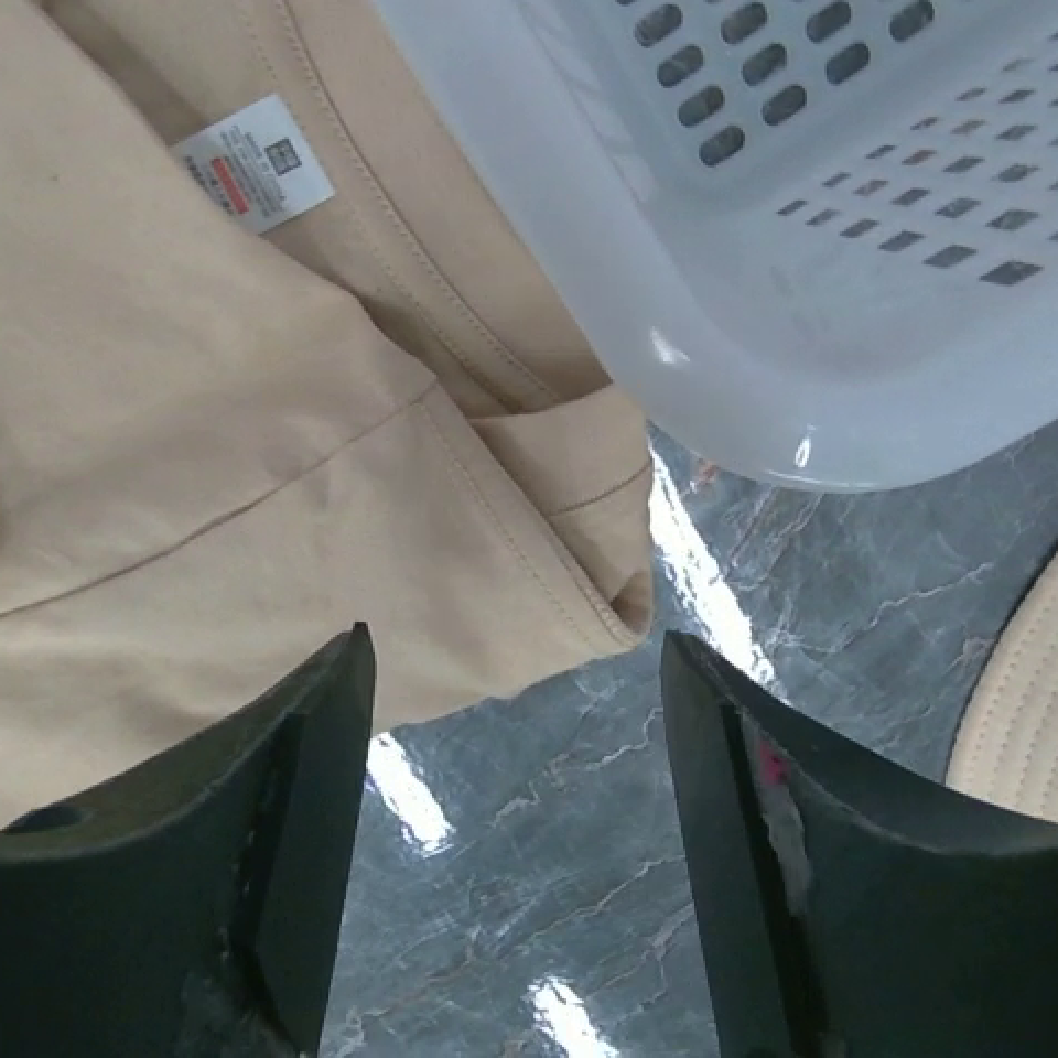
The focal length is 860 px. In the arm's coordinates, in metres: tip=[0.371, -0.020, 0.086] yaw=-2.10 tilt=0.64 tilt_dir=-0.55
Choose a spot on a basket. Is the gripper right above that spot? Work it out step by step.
Basket: pixel (862, 236)
Where the gripper would land: (514, 563)
Offset right in the picture ≈ 0.061 m
Offset up in the picture ≈ 0.069 m
Picture right, in the arm's axes = (cos(yaw), sin(yaw)) = (cos(-2.10), sin(-2.10)) = (-0.505, -0.863)
Picture up, in the arm's axes = (-sin(yaw), cos(yaw)) = (0.863, -0.505)
Move = offset right × picture right + offset up × picture up = 0.061 × (-0.505, -0.863) + 0.069 × (0.863, -0.505) = (0.029, -0.087) m
New position = tip + move = (0.371, -0.020) + (0.029, -0.087) = (0.400, -0.107) m
Distance to move = √(0.029² + (-0.087)²) = 0.092 m
Lined up (within 0.02 m)? 0.092 ≥ 0.02, so no
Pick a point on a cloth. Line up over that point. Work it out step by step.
Cloth: pixel (146, 446)
Where the gripper would land: (514, 563)
Offset right in the picture ≈ -0.089 m
Offset up in the picture ≈ 0.028 m
Picture right, in the arm's axes = (cos(yaw), sin(yaw)) = (cos(-2.10), sin(-2.10)) = (-0.505, -0.863)
Picture up, in the arm's axes = (-sin(yaw), cos(yaw)) = (0.863, -0.505)
Move = offset right × picture right + offset up × picture up = -0.089 × (-0.505, -0.863) + 0.028 × (0.863, -0.505) = (0.069, 0.063) m
New position = tip + move = (0.371, -0.020) + (0.069, 0.063) = (0.440, 0.043) m
Distance to move = √(0.069² + 0.063²) = 0.093 m
Lined up before the move (within 0.02 m)? 0.093 ≥ 0.02, so no
